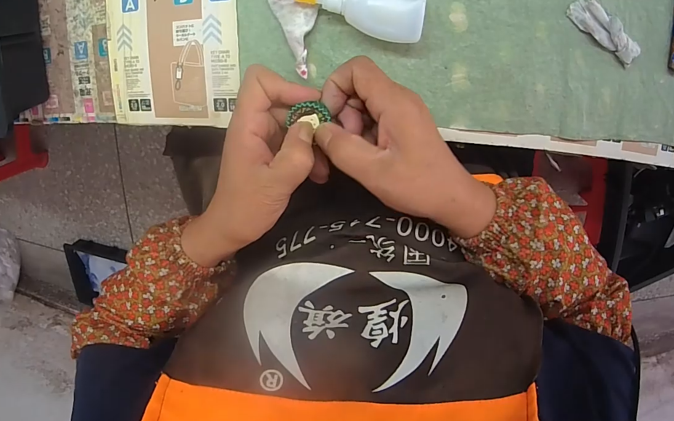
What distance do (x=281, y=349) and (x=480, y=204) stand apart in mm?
169

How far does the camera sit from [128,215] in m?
1.298

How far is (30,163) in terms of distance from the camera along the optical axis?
43.74 inches

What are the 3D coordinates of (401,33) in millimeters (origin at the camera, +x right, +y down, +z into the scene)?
(53, -132, 264)

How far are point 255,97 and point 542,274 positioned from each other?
270 millimetres

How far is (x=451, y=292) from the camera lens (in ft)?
0.856

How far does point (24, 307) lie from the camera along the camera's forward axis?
53.75 inches

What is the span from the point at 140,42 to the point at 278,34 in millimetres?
137

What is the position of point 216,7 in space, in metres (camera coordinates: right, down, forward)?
(-0.098, -0.174, 0.280)

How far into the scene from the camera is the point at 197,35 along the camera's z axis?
292 mm

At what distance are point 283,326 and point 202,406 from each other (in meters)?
0.079

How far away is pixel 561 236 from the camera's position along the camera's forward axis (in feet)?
0.952

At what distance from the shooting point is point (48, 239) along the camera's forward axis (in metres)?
1.415

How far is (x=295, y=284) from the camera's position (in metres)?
0.291

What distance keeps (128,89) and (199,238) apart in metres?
0.174

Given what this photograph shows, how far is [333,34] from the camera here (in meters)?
0.288

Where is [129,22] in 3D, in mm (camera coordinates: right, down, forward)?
(-191, -178, 287)

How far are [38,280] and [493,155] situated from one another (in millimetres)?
2074
